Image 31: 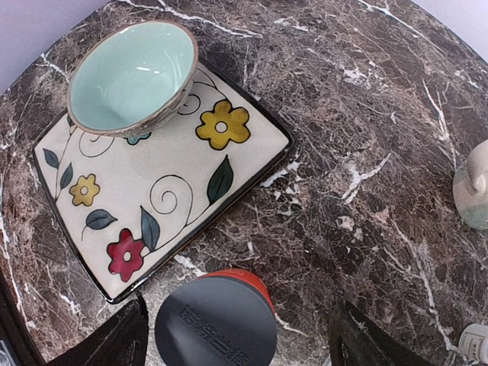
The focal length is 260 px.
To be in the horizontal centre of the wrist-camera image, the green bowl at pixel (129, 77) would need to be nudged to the right.
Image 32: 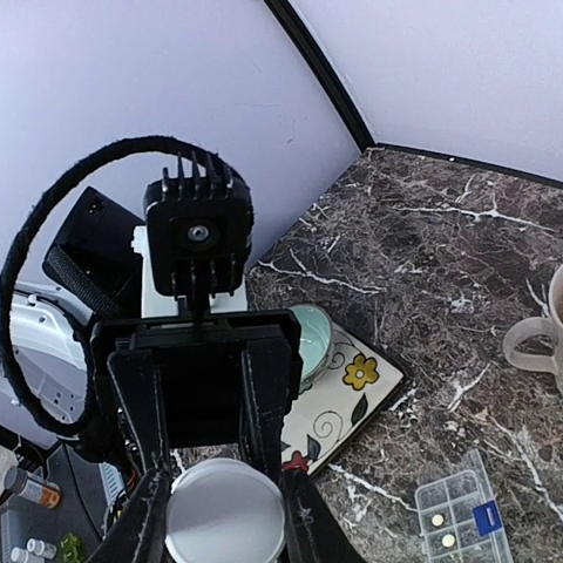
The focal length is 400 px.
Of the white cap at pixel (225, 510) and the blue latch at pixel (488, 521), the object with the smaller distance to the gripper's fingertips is the white cap.
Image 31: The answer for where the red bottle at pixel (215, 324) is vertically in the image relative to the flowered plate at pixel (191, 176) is down.
